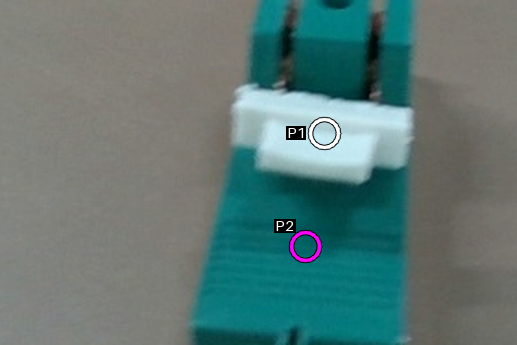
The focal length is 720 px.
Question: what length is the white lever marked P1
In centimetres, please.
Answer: 3.8

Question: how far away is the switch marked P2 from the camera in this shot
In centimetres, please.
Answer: 15.4

